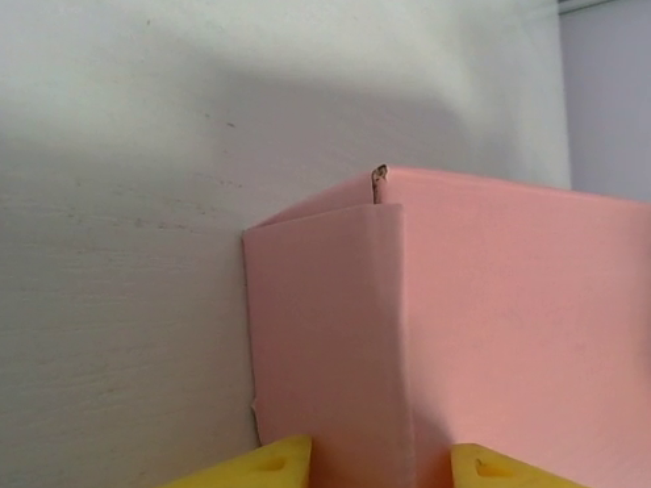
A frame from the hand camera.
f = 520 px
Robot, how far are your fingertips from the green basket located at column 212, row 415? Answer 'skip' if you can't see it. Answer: skip
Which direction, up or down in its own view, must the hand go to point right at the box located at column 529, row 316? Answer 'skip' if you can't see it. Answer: up
